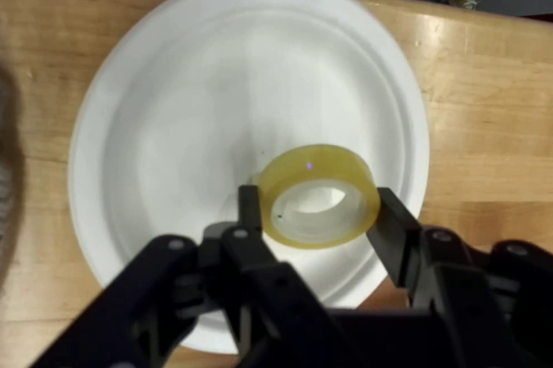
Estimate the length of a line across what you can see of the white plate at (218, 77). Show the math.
True size ≈ 14.2 cm
Opposite edges: (70, 153), (413, 74)
Size in the image = √((413 - 70)² + (153 - 74)²) = 352 px
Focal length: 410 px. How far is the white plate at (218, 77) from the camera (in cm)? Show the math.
Distance = focal length × true size / size in the image = 410 × 14.2 / 352 = 16.5 cm
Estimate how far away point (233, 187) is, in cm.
17.6
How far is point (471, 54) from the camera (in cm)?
21.4
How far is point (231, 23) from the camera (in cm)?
15.4
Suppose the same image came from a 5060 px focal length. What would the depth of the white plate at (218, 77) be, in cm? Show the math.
Distance = focal length × true size / size in the image = 5060 × 14.2 / 352 = 204.1 cm
